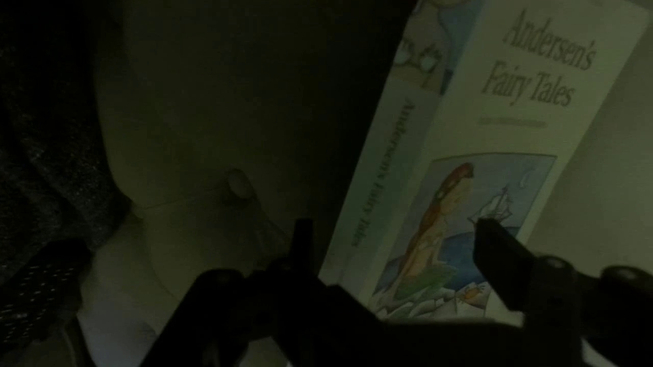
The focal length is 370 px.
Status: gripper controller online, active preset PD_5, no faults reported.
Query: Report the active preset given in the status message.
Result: PD_5
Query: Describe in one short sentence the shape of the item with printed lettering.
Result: It is a rectangular block with flat faces and straight edges.
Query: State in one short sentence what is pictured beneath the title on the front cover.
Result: A long-haired mermaid is pictured on rocks beneath the title.
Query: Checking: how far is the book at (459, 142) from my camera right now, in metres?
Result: 0.154
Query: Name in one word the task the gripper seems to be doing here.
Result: Grasping
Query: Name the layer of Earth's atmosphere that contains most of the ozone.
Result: The stratosphere
